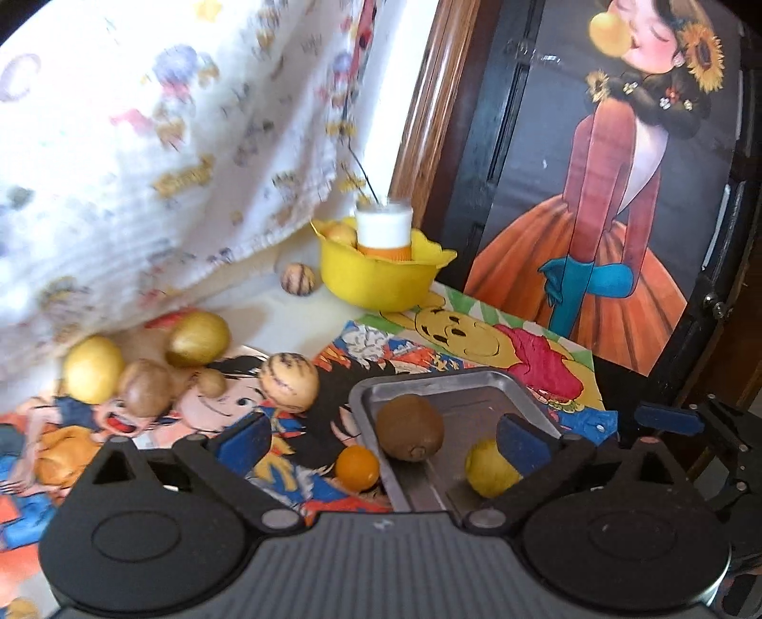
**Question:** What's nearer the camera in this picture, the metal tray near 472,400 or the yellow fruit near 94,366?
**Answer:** yellow fruit

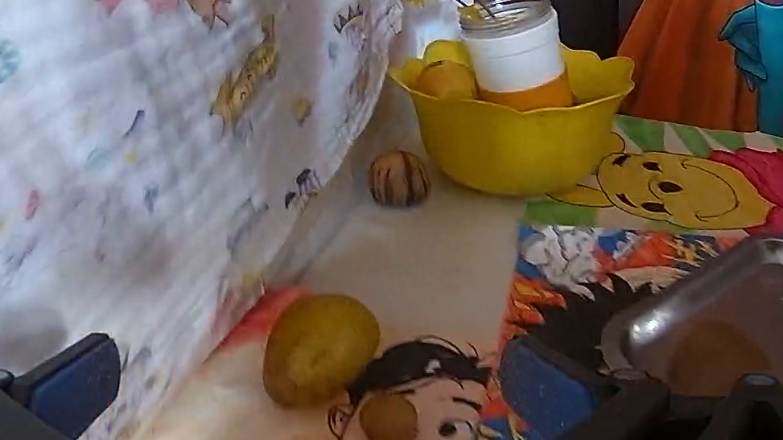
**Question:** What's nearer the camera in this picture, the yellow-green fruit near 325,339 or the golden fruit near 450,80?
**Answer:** yellow-green fruit

